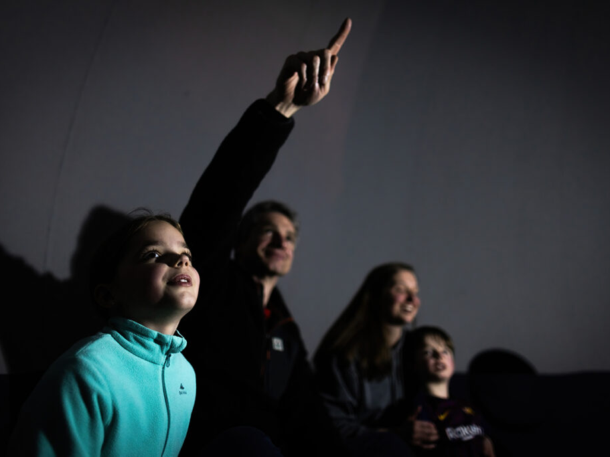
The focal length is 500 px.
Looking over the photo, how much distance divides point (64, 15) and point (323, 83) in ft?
2.60

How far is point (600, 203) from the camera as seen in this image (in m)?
2.85

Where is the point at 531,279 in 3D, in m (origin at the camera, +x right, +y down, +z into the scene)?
(1.23, 0.28, 2.73)

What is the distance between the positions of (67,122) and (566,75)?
8.54 ft

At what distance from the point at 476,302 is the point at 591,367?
78 cm

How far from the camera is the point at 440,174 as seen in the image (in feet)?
8.58

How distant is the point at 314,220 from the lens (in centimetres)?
224

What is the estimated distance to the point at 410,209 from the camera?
2.55 m

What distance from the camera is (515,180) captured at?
2742 millimetres

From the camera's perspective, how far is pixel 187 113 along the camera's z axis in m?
1.71

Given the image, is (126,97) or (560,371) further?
(560,371)

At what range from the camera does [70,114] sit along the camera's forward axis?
1408 mm

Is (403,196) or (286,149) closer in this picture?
(286,149)

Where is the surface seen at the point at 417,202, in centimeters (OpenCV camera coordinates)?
(58, -13, 257)

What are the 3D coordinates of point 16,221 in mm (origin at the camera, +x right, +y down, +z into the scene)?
(-734, -19, 1269)

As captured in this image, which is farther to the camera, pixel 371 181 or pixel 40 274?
pixel 371 181

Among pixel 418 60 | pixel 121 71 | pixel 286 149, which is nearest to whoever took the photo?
pixel 121 71

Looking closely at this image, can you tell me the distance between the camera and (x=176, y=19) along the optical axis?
165 centimetres

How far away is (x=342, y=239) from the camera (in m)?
2.35

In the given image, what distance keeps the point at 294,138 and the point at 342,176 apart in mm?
334

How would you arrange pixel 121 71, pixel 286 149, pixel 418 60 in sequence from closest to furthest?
pixel 121 71, pixel 286 149, pixel 418 60

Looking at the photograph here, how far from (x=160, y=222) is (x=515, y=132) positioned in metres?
2.33

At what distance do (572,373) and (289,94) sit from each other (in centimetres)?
221
